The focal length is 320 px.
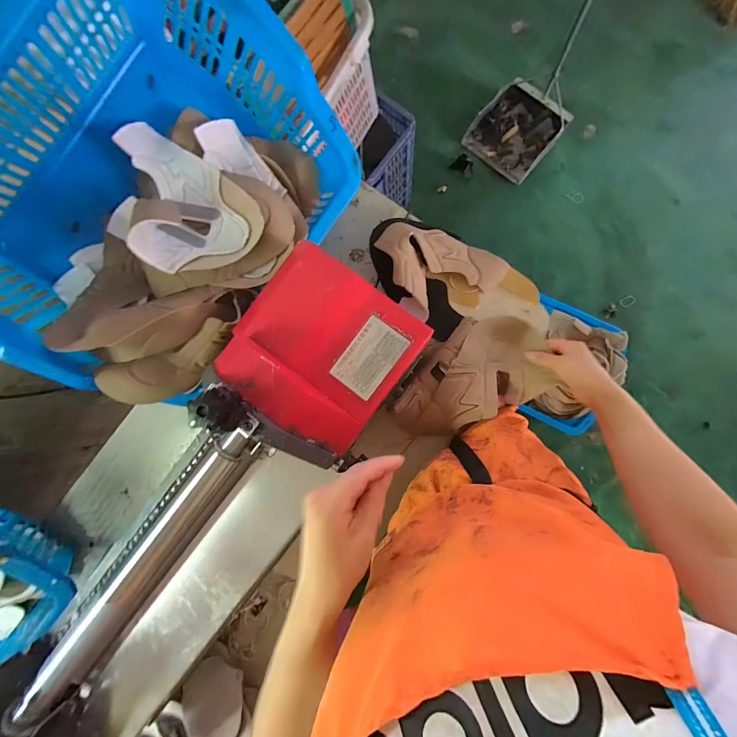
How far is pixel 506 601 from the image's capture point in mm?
189

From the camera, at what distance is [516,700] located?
160 millimetres

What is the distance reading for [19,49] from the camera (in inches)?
13.76

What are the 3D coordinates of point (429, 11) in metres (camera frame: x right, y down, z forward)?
(0.261, -1.536, 1.386)

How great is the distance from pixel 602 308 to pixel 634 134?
72.6 centimetres

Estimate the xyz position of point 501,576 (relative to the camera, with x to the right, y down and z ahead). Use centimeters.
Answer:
(8.4, 13.3, 20.5)

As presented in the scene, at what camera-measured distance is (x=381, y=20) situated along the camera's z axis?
1405 mm

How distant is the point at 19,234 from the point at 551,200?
159.8 centimetres

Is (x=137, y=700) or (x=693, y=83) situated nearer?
(x=137, y=700)

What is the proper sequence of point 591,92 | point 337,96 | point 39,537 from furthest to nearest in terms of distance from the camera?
point 591,92 → point 337,96 → point 39,537

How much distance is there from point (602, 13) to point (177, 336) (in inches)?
73.90

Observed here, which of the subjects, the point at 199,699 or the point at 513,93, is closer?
the point at 199,699

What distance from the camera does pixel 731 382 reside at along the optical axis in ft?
3.78

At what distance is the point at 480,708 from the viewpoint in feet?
0.54

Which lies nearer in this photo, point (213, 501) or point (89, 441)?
point (213, 501)

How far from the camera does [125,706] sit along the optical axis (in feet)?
1.37

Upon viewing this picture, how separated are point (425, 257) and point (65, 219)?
59.1cm

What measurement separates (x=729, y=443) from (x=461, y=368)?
1326 millimetres

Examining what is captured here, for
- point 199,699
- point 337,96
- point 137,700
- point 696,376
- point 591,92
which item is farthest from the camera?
point 591,92

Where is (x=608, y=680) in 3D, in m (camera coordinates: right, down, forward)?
(0.111, 0.145, 0.149)

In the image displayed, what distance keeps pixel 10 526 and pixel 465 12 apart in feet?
7.31

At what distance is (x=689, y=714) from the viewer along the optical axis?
0.13 metres

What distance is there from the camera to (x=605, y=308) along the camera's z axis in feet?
4.13
